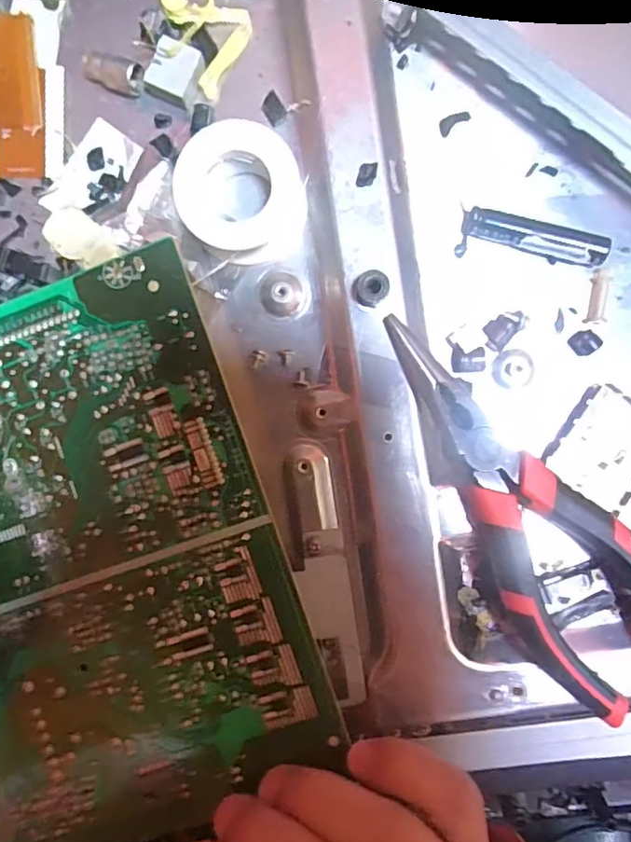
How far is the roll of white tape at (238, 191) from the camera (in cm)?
21.0
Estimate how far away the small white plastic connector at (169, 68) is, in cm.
21.4
